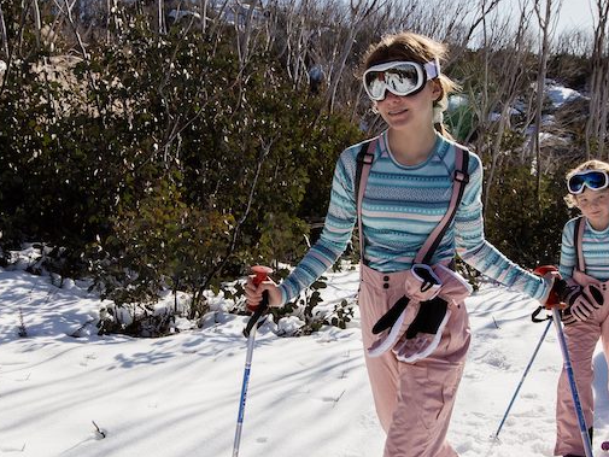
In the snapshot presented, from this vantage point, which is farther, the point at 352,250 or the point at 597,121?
the point at 597,121

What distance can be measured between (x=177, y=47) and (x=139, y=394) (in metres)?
4.32

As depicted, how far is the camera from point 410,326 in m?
2.39

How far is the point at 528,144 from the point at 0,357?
1761cm

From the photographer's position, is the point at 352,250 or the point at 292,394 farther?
the point at 352,250

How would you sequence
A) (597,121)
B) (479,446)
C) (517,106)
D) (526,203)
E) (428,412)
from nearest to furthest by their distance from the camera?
(428,412) → (479,446) → (526,203) → (597,121) → (517,106)

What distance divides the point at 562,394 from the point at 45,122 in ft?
20.4

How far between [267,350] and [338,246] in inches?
132

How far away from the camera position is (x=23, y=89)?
821 cm

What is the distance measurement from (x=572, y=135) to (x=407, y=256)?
2225 cm

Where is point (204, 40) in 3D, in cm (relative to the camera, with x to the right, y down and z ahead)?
(-106, -198, 830)

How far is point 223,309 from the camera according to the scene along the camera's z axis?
6948 millimetres

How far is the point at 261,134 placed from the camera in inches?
314

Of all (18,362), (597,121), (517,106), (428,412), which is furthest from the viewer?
(517,106)

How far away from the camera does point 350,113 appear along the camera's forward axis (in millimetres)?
13166

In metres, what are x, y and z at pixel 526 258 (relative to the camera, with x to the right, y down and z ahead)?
(3.02, 0.42, 10.20)

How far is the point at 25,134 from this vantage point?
7865 mm

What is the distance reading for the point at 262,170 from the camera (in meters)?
7.89

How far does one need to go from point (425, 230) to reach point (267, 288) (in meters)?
0.57

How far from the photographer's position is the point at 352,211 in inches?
105

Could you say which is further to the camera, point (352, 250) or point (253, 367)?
point (352, 250)

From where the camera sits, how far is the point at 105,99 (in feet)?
25.9

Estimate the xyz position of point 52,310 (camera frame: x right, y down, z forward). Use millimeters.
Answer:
(-2161, 713, 6509)
